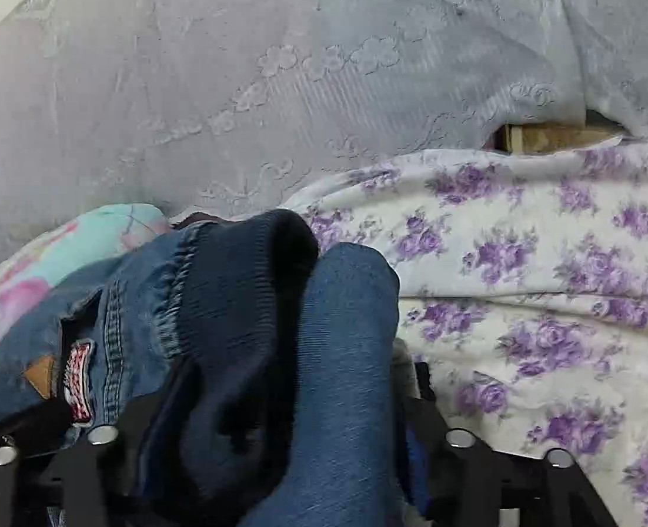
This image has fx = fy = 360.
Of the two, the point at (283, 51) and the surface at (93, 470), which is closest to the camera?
surface at (93, 470)
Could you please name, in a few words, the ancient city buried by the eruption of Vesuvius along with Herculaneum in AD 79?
Pompeii
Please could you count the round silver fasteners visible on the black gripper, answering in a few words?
Four silver fasteners
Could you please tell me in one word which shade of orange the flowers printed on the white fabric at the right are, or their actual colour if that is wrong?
Purple
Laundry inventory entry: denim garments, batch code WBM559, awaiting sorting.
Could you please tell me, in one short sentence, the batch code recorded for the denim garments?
The batch code is WBM559.
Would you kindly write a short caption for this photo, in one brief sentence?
A black gripper reaches towards blue denim clothing beside a floral fabric.
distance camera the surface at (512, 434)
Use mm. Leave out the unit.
182
